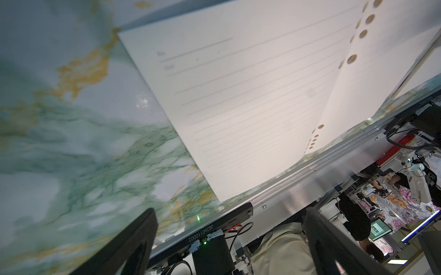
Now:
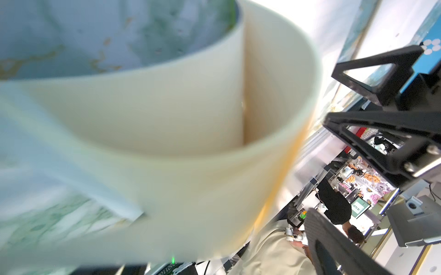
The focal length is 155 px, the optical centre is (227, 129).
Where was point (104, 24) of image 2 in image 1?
out of view
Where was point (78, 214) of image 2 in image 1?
[173, 142]
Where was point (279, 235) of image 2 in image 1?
[292, 238]
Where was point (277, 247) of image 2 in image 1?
[288, 249]
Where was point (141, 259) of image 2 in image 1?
moved
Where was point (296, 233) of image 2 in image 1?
hidden
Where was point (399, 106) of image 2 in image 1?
out of view
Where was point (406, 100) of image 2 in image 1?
out of view
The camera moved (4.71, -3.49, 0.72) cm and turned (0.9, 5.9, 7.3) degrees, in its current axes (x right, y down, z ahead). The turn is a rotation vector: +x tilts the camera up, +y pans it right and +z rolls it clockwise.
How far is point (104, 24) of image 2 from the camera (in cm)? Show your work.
Match in image 1: out of view, so can't triangulate
Depth: about 5.8 cm
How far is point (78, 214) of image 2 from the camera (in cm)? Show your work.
Match in image 1: (173, 142)
Lens distortion: small, but non-square pixels can throw off triangulation
Depth: about 9.8 cm
